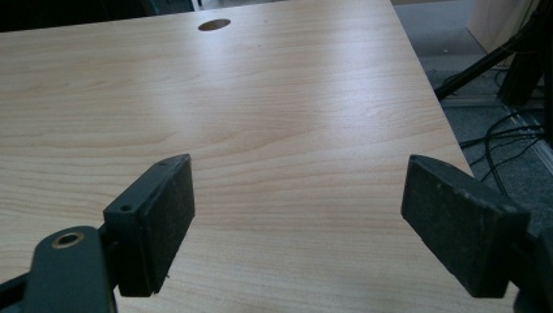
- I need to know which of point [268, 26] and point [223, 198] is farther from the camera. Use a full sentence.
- In terms of distance to the camera, between point [268, 26] and point [223, 198] the larger belongs to point [268, 26].
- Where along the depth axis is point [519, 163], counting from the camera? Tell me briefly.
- The camera depth at point [519, 163] is 40.4 inches.
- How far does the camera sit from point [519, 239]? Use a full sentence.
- In this image, the depth of point [519, 239] is roughly 2.4 inches.
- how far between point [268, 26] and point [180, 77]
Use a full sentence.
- The vector from point [268, 26] to point [180, 77] has a length of 5.9 inches.
